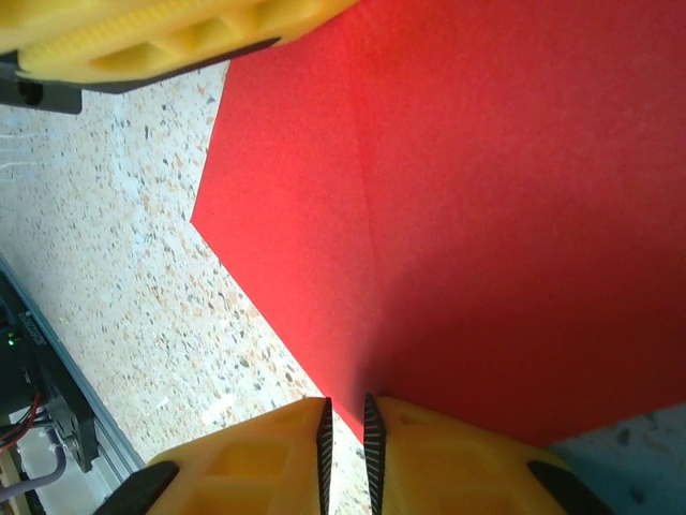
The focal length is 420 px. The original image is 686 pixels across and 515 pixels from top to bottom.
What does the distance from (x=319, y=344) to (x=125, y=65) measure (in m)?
0.068

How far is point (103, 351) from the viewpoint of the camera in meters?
0.226

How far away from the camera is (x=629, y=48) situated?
1.90 inches

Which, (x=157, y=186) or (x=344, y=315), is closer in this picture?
(x=344, y=315)

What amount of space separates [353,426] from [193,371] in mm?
79

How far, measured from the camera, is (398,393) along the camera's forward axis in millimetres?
87

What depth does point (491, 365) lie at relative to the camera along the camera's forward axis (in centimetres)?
7.1

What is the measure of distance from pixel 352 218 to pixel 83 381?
0.284 metres

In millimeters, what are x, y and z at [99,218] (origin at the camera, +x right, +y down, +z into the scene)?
(-105, -19, 177)

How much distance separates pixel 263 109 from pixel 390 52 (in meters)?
0.035

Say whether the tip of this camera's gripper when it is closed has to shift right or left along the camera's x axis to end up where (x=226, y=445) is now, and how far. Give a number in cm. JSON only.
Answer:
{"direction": "left", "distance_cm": 2.1}

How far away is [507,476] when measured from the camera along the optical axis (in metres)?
0.058

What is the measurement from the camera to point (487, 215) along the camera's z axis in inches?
2.55

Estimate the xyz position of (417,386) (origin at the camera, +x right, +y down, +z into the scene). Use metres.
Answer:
(0.014, 0.025, 0.083)

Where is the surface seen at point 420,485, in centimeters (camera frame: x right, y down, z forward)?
(1.0, 3.0, 5.6)

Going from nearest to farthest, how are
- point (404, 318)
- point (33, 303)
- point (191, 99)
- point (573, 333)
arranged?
1. point (573, 333)
2. point (404, 318)
3. point (191, 99)
4. point (33, 303)

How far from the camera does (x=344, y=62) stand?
0.244ft

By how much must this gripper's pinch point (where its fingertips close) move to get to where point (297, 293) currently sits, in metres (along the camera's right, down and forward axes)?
(-0.013, -0.027, 0.008)

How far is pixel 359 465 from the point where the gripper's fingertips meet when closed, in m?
0.018

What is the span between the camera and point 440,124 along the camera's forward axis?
0.216 ft

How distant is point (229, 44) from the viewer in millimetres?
67

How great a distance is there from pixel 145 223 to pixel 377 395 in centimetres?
10.5

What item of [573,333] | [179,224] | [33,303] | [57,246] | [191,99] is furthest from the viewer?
[33,303]

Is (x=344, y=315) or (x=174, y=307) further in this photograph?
(x=174, y=307)

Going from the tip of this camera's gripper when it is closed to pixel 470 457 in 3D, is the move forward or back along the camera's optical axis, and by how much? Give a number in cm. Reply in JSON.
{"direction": "back", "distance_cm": 2.6}

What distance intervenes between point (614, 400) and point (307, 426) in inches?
1.91

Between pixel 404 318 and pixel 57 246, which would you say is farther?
pixel 57 246
